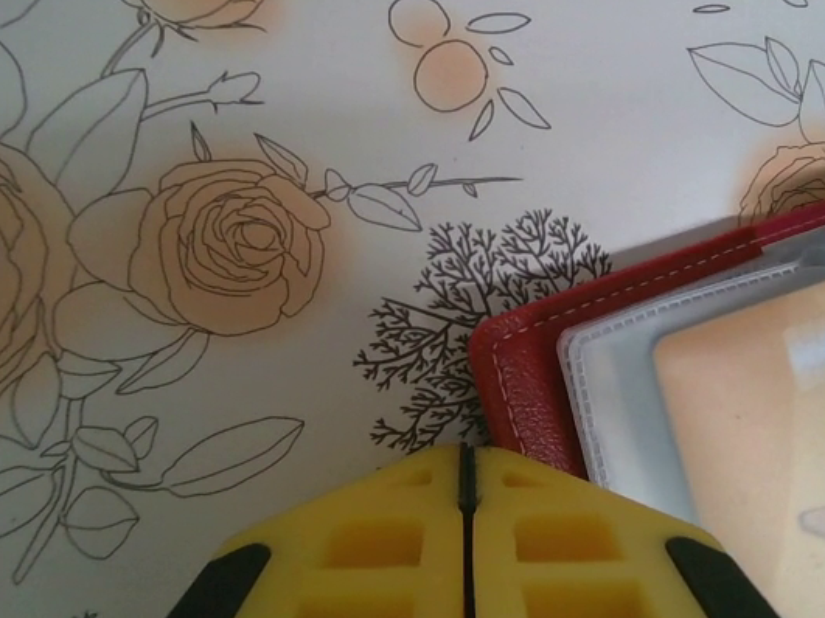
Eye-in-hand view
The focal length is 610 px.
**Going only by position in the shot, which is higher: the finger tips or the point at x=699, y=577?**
The finger tips.

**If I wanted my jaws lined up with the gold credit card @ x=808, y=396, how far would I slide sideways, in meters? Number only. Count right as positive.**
0.055

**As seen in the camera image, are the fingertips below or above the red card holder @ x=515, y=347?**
Below.

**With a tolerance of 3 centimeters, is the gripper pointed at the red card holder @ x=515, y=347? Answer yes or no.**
Yes.

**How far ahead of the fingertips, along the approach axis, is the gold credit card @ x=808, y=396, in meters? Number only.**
0.008

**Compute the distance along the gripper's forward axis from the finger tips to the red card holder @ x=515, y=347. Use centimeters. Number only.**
0.9

